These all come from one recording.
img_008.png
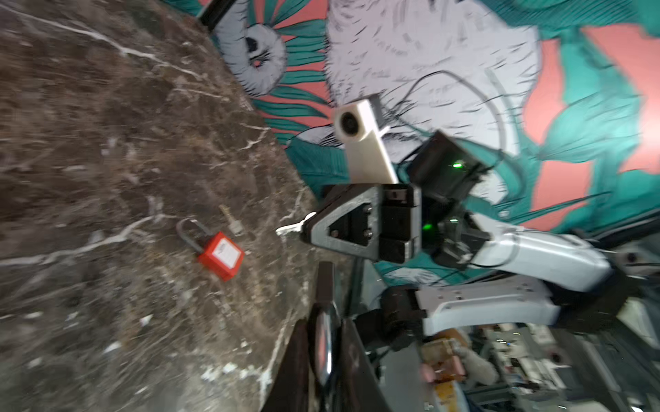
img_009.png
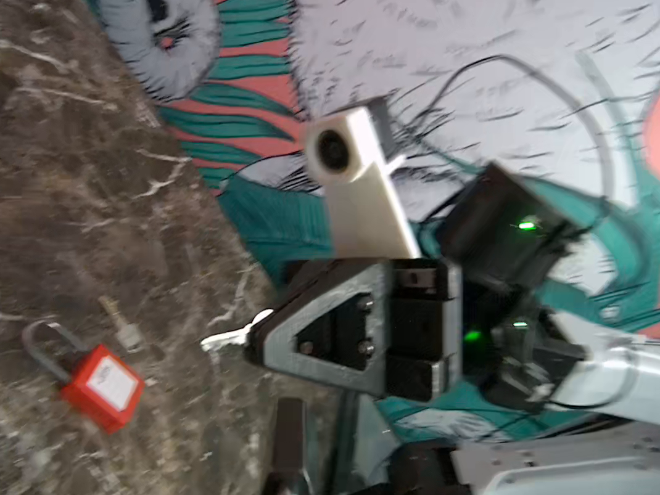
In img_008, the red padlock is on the left.
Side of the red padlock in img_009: left.
